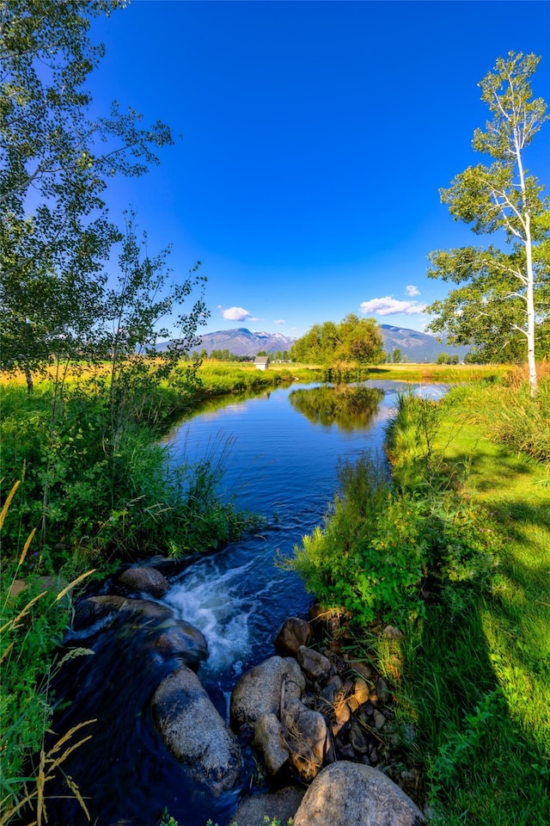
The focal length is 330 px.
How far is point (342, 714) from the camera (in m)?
3.33
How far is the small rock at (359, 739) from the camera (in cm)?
308.4
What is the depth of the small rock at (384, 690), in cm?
340.4
